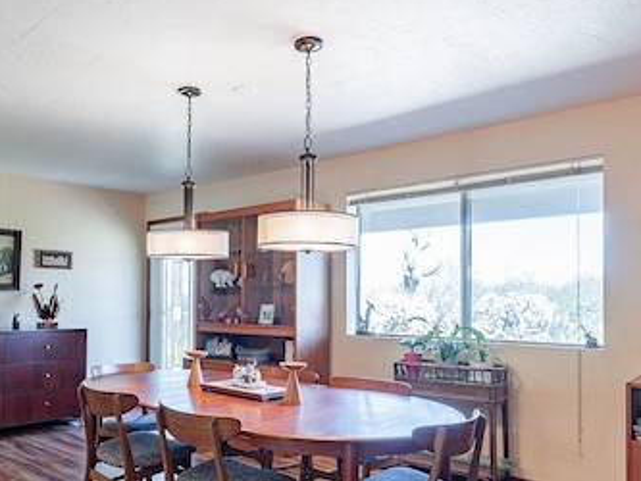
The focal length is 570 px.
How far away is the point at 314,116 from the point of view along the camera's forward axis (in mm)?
3928

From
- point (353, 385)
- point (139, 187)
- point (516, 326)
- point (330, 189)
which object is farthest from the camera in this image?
point (139, 187)

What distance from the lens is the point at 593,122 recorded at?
394 centimetres

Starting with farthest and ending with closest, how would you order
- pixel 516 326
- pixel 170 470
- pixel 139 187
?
pixel 139 187
pixel 516 326
pixel 170 470

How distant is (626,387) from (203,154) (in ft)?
11.2

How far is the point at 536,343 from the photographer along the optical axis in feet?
13.2

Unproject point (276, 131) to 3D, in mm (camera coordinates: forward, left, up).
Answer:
(4274, 346, 774)

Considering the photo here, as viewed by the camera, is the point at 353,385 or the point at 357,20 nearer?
the point at 357,20

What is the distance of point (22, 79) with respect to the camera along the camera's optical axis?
314 centimetres

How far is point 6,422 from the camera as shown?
4653 millimetres

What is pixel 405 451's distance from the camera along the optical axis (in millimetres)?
2155

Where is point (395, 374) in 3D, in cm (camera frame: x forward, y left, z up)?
(419, -53, -98)

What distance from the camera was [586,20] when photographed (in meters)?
2.76

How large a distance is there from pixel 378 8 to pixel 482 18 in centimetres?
47

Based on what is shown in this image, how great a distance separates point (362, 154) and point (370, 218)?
1.70 ft

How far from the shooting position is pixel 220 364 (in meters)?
4.70

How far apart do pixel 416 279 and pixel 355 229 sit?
192 centimetres

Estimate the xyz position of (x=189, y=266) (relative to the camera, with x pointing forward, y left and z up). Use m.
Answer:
(6.10, 1.44, -0.29)

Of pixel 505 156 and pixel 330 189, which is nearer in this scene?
pixel 505 156

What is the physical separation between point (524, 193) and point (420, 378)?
145 centimetres

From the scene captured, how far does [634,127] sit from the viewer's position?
12.5 ft

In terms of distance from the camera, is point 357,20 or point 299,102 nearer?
point 357,20

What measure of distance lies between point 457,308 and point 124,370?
8.14ft
